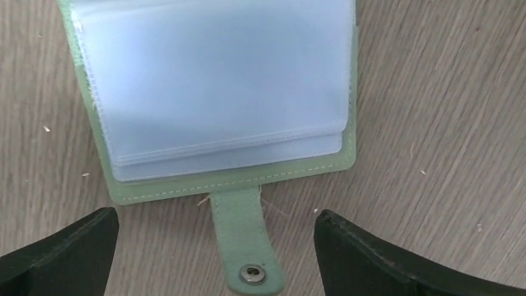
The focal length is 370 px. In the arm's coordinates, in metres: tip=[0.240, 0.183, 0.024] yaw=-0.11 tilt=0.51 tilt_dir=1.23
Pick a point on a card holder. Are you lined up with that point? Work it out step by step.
Card holder: at (215, 45)
Spot straight below the gripper: (209, 203)
Offset right in the image: about 0.003 m
Offset up in the image: about 0.065 m
Image right, in the arm's axes = (cos(yaw), sin(yaw)) = (cos(-0.11), sin(-0.11)) = (0.994, -0.110)
Image up, in the arm's axes = (-sin(yaw), cos(yaw)) = (0.110, 0.994)
Move = offset right * image right + offset up * image up = 0.003 * (0.994, -0.110) + 0.065 * (0.110, 0.994) = (0.010, 0.064) m
New position = tip + move = (0.240, 0.183) + (0.010, 0.064) = (0.250, 0.247) m
Distance to move = sqrt(0.010^2 + 0.064^2) = 0.065 m
Lined up (within 0.02 m)? 0.065 >= 0.02, so no
